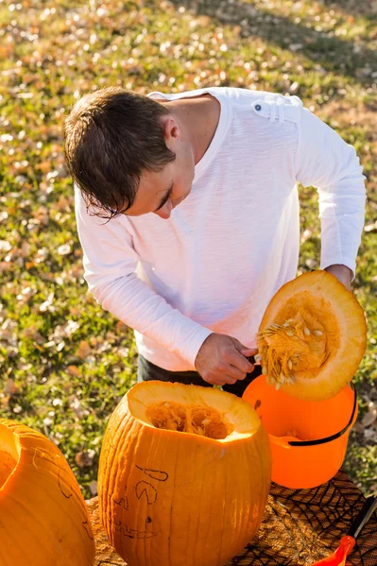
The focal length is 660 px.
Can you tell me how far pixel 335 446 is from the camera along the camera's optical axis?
1.63m

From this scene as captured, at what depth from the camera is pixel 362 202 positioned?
208 centimetres

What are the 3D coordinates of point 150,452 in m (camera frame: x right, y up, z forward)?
(-0.09, -0.38, 1.48)

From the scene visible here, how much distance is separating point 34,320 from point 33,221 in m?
0.96

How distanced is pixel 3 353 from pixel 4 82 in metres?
3.38

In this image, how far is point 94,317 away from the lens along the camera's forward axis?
3889mm

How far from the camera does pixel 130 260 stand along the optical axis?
2047 mm

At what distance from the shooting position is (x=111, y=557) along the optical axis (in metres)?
1.64

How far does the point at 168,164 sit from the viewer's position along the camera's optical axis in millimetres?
1556

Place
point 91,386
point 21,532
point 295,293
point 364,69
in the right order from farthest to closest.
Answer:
point 364,69, point 91,386, point 295,293, point 21,532

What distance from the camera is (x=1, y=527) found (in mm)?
1321

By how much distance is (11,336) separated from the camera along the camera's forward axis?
379 centimetres

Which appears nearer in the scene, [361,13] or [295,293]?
[295,293]

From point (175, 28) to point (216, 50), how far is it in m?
0.71

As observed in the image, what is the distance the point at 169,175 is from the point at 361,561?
1011 mm

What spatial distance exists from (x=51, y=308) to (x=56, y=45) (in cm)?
379

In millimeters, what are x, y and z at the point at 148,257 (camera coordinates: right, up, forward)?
(-126, 81, 2076)

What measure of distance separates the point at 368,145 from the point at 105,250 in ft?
11.9

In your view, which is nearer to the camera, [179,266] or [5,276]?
[179,266]

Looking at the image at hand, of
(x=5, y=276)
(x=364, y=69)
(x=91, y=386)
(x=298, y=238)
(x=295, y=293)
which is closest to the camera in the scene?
(x=295, y=293)

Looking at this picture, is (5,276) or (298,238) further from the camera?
(5,276)

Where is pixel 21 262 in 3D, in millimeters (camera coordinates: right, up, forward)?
(-1094, 136, 4294)

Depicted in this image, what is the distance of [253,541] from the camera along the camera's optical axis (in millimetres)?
1641
